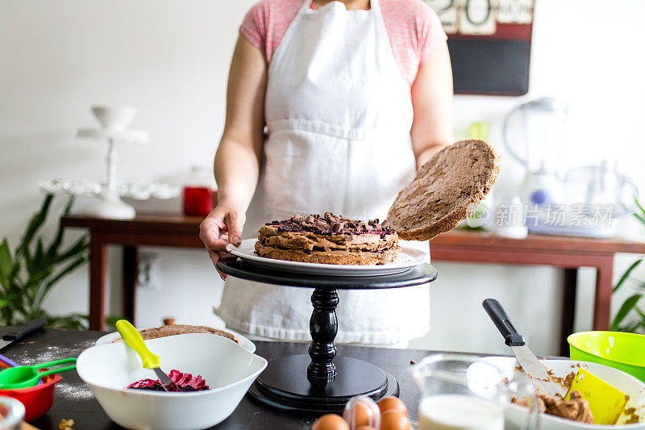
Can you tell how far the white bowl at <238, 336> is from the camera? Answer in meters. 1.442 meters
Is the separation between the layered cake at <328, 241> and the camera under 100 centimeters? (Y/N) N
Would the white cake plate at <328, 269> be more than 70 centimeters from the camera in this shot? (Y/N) Y
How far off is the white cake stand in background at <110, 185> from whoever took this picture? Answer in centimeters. 264.6 centimeters
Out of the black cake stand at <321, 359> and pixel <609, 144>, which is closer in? the black cake stand at <321, 359>
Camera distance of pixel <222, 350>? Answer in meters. 1.254 meters
